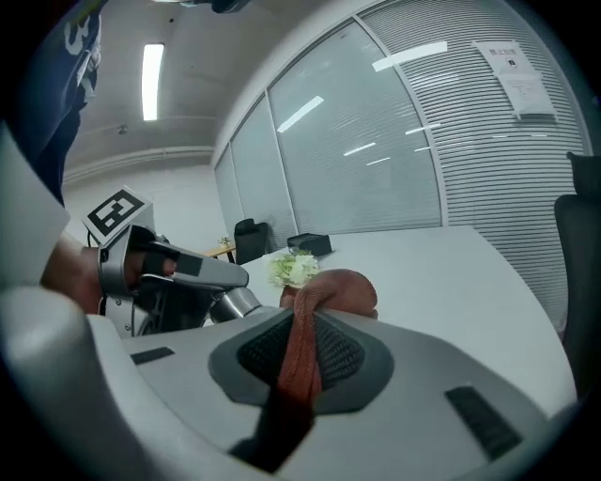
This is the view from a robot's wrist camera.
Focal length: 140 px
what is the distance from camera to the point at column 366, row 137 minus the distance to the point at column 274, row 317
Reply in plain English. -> Something like 60.9 centimetres.
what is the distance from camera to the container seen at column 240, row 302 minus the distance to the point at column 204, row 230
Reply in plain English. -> Something like -240.9 centimetres.
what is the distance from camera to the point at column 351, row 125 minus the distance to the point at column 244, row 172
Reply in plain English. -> Something like -99.9 centimetres.
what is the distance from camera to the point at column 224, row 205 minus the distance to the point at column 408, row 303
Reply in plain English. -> Something like 235.8 centimetres.
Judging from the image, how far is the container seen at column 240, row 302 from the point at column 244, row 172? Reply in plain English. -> approx 200.5 centimetres
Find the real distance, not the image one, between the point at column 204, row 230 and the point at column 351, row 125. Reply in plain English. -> 300.9 centimetres or so.
